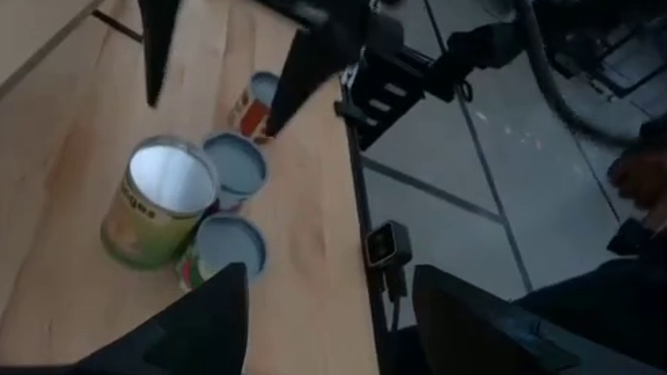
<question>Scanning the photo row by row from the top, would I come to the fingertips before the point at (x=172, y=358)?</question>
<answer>Yes.</answer>
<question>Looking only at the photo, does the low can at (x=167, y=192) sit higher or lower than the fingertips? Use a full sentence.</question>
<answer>In the photo, the low can at (x=167, y=192) appears higher than the fingertips.</answer>
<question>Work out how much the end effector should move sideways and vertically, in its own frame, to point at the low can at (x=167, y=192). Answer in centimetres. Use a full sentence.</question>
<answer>Aligning the claw with the low can at (x=167, y=192) in the gripper's own frame takes 10.3 cm to the left and 3.7 cm down.</answer>
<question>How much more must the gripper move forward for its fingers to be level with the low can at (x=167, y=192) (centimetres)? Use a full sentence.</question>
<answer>The along-axis distance from the fingertips to the low can at (x=167, y=192) works out to 19.8 cm.</answer>
